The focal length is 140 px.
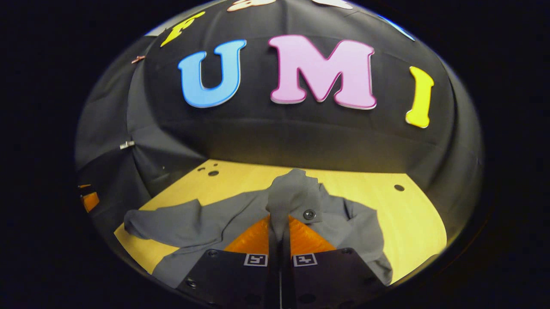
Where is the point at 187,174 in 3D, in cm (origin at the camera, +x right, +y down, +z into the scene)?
(-45.3, 9.7, 59.8)

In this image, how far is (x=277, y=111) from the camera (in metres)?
0.459

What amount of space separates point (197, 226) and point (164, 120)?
25.77 inches

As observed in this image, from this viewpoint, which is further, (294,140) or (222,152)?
(222,152)

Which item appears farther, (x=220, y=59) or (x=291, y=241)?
(x=220, y=59)

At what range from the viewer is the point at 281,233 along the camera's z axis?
0.100 meters

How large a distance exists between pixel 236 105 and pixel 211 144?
27.2 centimetres

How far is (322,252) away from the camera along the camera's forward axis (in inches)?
2.47

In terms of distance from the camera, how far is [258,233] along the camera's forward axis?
98mm

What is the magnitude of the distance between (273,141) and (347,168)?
355 millimetres

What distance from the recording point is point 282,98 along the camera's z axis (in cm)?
42.2

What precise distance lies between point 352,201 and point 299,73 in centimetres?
48.8

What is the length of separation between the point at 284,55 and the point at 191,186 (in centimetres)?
66.7

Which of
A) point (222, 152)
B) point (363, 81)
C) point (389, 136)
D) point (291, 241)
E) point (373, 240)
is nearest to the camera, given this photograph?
point (291, 241)

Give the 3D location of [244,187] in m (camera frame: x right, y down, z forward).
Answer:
(-0.119, 0.128, 0.505)

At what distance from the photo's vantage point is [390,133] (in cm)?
39.7

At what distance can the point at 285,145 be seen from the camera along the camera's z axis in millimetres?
550

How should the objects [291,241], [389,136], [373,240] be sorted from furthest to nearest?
[389,136] → [373,240] → [291,241]

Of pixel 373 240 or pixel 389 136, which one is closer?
pixel 373 240

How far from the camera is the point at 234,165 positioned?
0.678 metres

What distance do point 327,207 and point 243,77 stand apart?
0.553 meters

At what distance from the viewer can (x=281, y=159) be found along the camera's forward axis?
1.986 feet

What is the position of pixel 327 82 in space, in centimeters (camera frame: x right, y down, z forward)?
(16.6, -27.4, 35.6)
